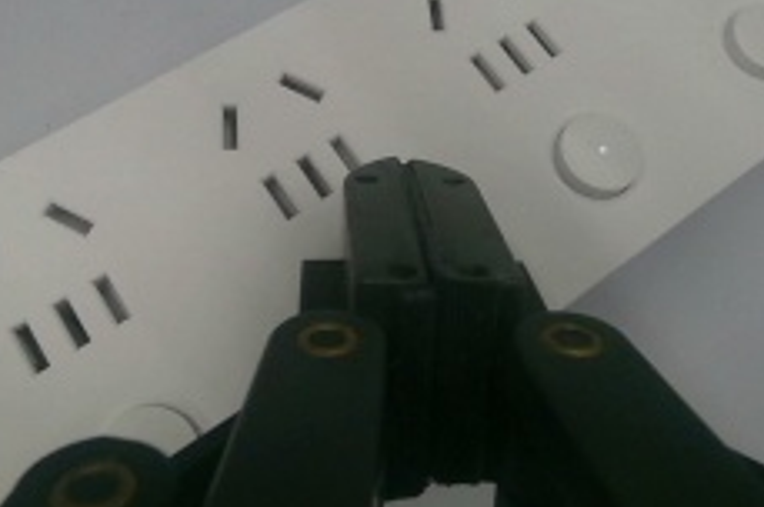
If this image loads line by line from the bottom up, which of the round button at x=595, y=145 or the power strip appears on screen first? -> The round button
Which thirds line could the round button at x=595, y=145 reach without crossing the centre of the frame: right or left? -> Right
